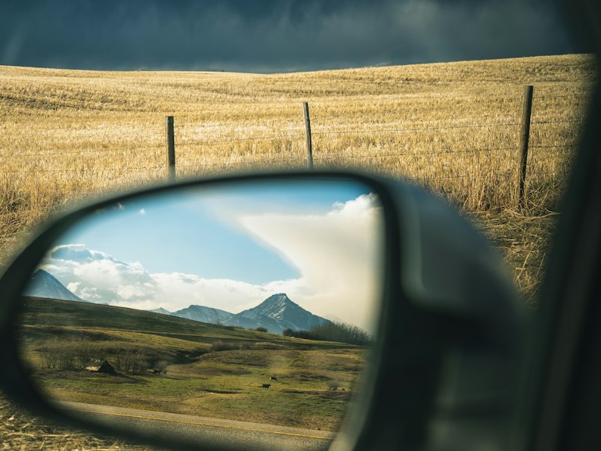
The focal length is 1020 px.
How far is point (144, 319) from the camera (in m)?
0.54
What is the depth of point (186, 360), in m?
0.53
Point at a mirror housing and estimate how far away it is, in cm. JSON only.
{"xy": [407, 362], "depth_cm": 40.1}
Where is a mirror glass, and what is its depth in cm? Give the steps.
Pixel: (212, 315)
Opposite edges: (22, 346), (379, 288)
Span in pixels = √((379 - 22)² + (346 - 288)²) = 362 px
Real span ≈ 17.9 cm
Distance = focal length · real span / span in pixels = 1020 · 17.9 / 362 = 50.4 cm
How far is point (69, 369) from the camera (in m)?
0.58
